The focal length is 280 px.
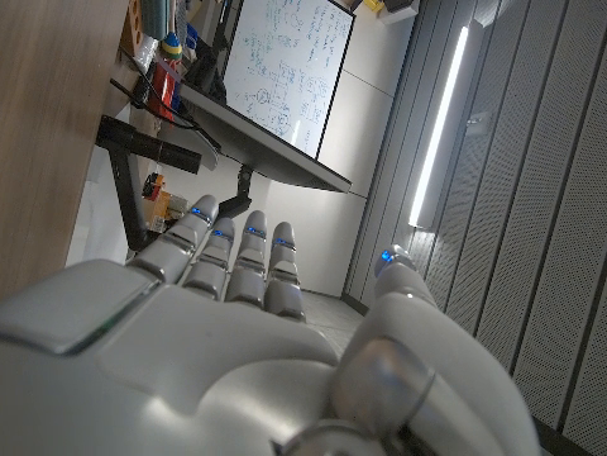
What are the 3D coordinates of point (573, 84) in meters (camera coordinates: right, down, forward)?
(1.255, -0.616, 1.334)

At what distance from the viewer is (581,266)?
112.3cm

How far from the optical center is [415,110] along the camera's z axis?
2291mm

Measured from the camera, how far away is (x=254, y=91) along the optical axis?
1.929 metres

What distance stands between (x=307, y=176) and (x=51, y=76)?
409 millimetres

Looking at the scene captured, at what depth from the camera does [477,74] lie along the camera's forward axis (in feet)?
6.028

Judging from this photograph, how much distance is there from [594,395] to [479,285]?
54.9 centimetres

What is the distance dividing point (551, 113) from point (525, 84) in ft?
0.838

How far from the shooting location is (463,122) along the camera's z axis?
183.2 centimetres

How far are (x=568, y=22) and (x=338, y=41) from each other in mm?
1294

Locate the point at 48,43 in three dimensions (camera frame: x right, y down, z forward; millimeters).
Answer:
(-228, -152, 252)

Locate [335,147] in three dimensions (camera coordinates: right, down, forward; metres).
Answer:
(0.275, -0.637, 2.434)

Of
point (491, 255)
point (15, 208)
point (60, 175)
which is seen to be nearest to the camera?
point (15, 208)

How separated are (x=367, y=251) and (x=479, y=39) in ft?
5.012

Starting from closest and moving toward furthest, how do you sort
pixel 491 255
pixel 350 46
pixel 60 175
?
pixel 60 175 < pixel 491 255 < pixel 350 46

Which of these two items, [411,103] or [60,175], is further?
[411,103]

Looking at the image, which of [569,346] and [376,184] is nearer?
[569,346]

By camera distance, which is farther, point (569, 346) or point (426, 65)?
point (426, 65)

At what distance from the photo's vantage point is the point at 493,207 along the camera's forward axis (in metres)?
1.507

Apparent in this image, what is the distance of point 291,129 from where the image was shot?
6.690 feet

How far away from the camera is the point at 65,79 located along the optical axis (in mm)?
289

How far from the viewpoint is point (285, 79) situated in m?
1.991

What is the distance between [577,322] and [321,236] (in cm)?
166.5
